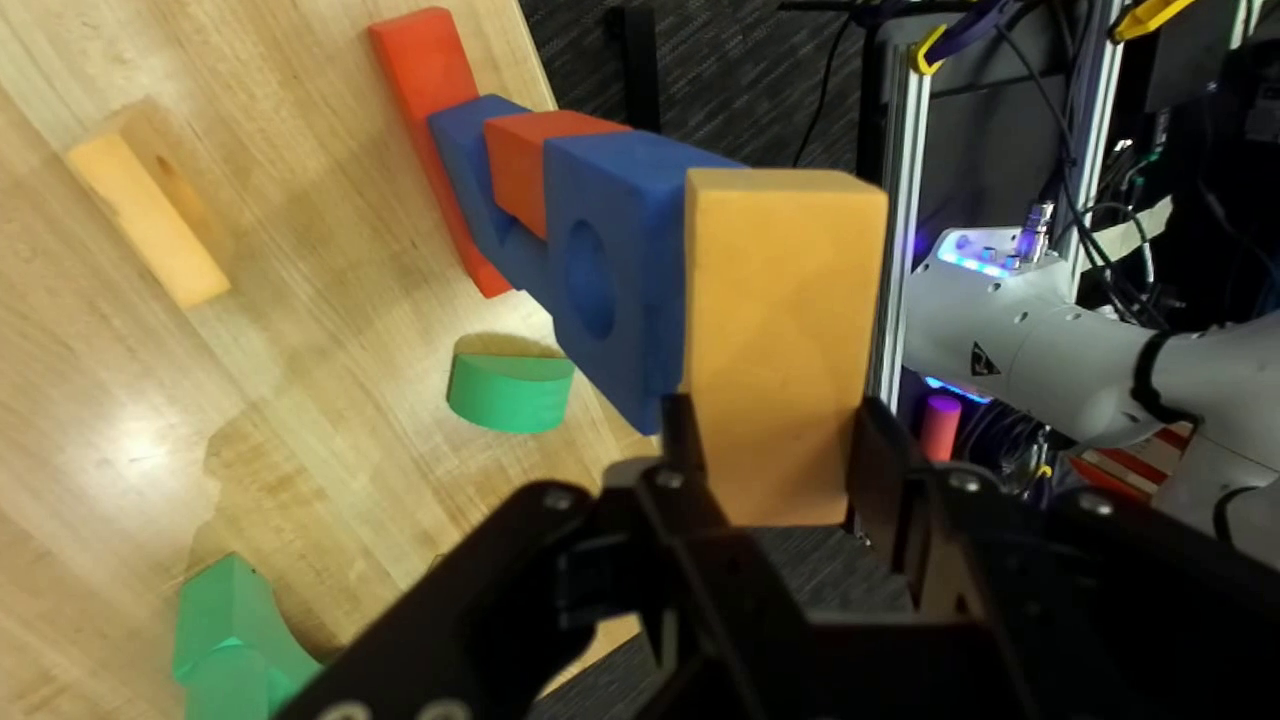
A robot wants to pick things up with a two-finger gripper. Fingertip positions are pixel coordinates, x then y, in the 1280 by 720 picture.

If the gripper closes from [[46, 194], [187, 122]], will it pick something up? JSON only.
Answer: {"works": true}

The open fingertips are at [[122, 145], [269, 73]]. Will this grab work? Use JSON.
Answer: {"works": false, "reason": "finger_hits_object"}

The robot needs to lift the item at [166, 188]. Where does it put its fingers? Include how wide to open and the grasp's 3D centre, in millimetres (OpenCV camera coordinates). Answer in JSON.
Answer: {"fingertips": [[100, 236], [207, 186]], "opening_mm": 50, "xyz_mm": [-220, -67, 332]}

